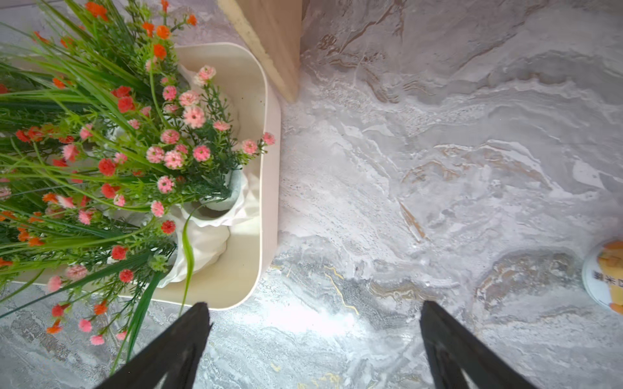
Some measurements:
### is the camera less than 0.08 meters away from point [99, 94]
No

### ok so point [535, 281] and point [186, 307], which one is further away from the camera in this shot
Point [186, 307]

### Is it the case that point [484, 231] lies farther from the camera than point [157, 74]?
Yes

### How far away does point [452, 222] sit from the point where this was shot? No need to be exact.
0.26 meters

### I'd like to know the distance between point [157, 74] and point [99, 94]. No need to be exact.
0.04 meters

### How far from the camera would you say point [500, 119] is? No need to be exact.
0.25 meters

